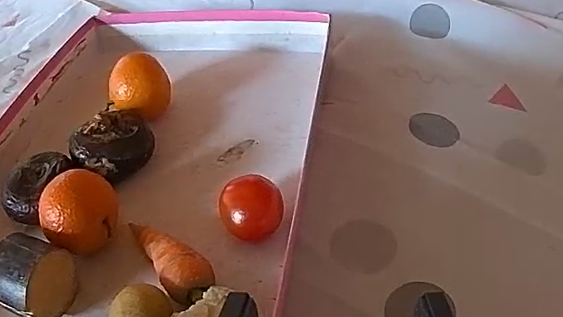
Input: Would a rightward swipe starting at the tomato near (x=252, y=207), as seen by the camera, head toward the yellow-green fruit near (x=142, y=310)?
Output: No
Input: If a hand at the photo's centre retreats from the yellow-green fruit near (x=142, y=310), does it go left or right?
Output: Right
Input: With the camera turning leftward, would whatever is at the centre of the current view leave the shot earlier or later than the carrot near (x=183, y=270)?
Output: Earlier
